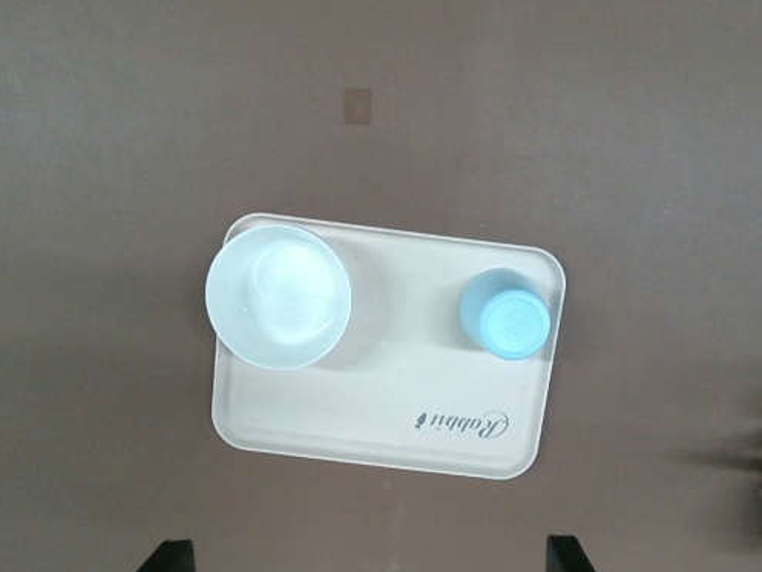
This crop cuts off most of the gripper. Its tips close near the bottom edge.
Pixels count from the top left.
fingers to the bowl at pixel [278, 287] forward along the tool axis (mm) = 366
Euclidean distance to the blue cup at pixel [503, 309] from fingertips (mm) = 303
the tray at pixel [403, 394] lateral position vs fingertips (mm; count right as positive) = 3
Hand cam up/down from the gripper's centerline for the bowl at pixel [278, 287] = up
the tray at pixel [403, 394] ahead of fingertips along the gripper's axis (mm) = 397
